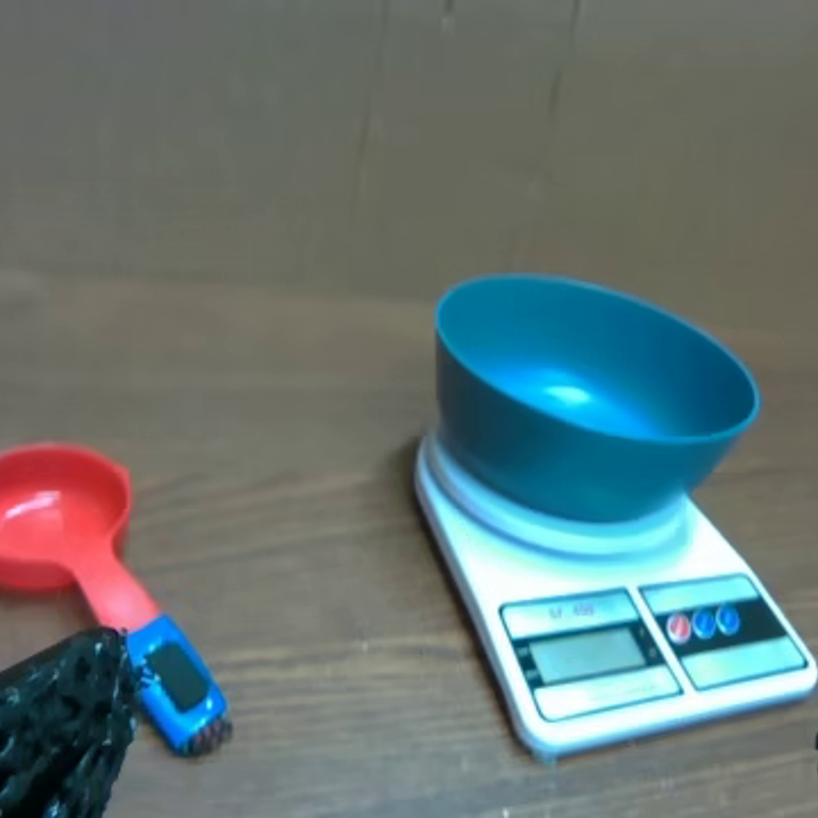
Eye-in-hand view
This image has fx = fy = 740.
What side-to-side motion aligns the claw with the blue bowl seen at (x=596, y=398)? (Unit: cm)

right: 6.1

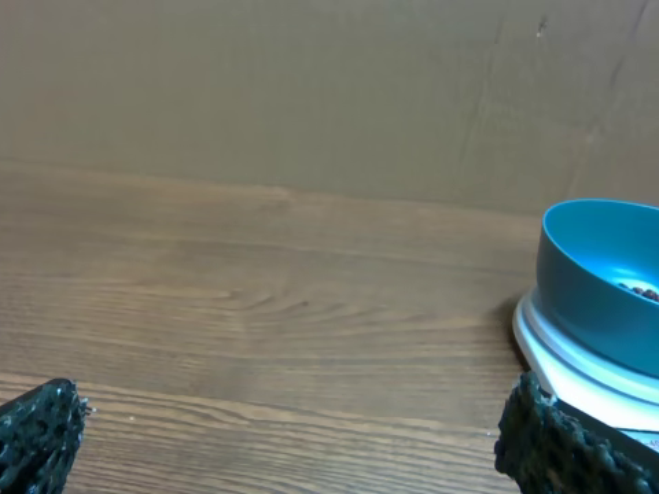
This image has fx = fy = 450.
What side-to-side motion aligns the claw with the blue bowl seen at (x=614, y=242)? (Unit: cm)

right: 27.6

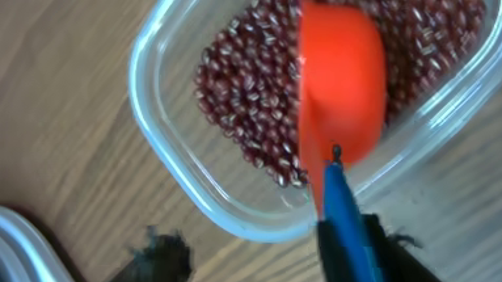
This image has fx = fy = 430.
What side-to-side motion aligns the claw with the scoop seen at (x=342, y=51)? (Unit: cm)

right: 2.3

